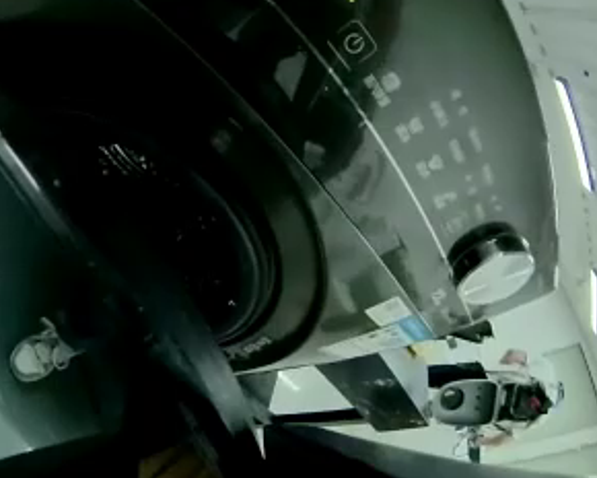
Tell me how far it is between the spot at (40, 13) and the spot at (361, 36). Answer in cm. 16.5 centimeters
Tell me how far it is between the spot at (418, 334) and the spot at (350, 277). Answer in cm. 12.5 centimeters
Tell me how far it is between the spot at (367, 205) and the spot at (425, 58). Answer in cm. 8.9 centimeters
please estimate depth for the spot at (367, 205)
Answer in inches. 8.0 inches
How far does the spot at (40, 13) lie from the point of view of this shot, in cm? 11.2 centimeters
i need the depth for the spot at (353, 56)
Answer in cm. 14.5 centimeters
